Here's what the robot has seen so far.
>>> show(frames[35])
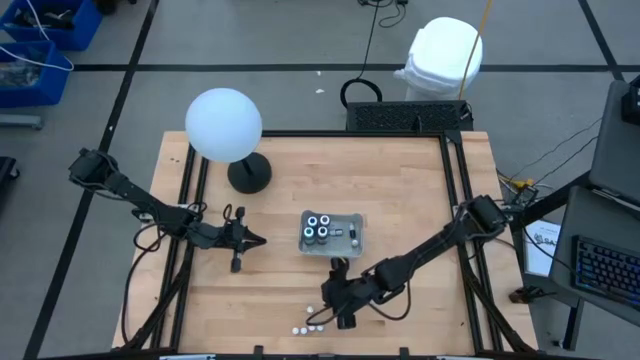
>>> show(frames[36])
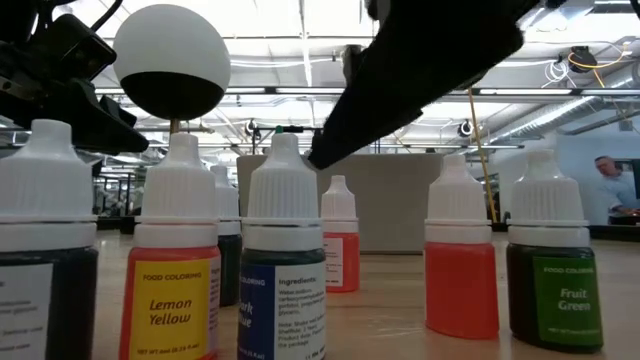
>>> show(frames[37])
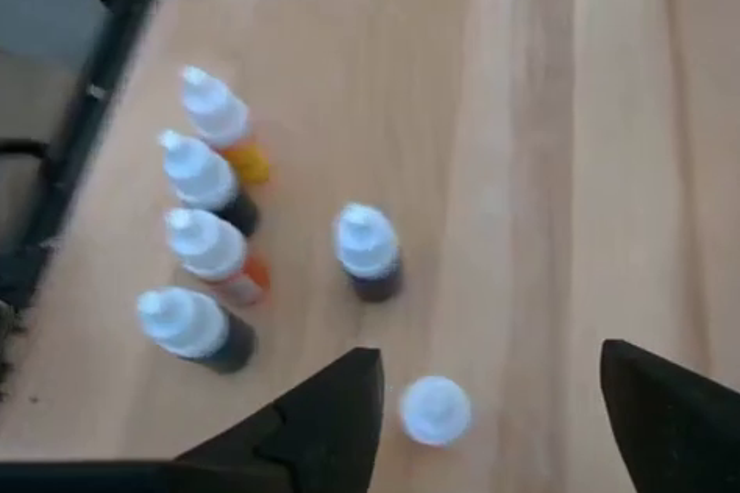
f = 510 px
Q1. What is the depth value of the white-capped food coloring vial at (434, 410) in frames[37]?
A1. about 4.8 in

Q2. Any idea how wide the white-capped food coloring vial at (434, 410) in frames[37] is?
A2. about 0.7 in

